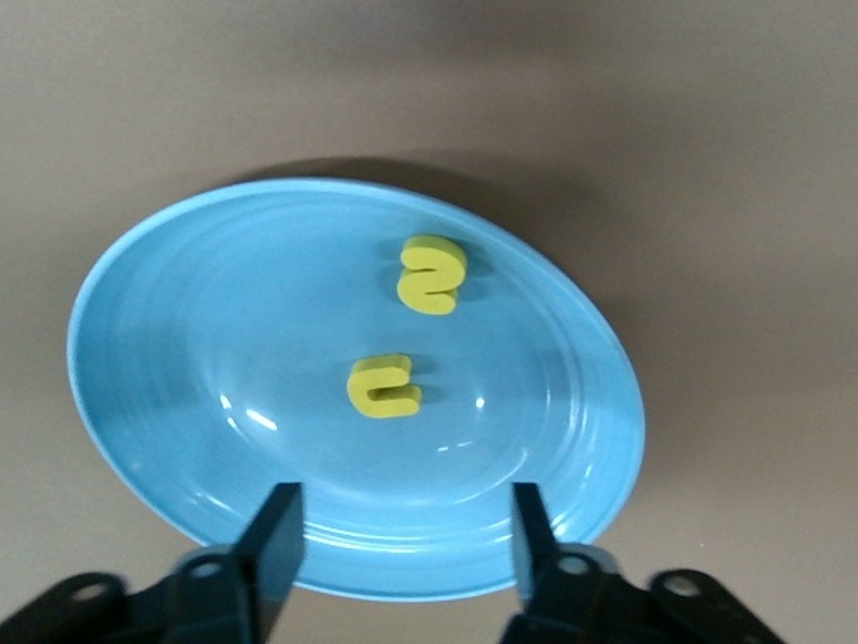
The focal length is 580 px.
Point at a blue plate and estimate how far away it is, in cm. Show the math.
Location: (223, 322)
Edges: (88, 274), (624, 498)
Span in the image = √((624 - 88)² + (498 - 274)²) = 581 px
Real span ≈ 18.9 cm
Depth = focal length · real span / span in the image = 580 · 18.9 / 581 = 18.9 cm
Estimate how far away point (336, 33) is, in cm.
15.3
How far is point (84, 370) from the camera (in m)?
0.196
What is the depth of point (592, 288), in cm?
18.9
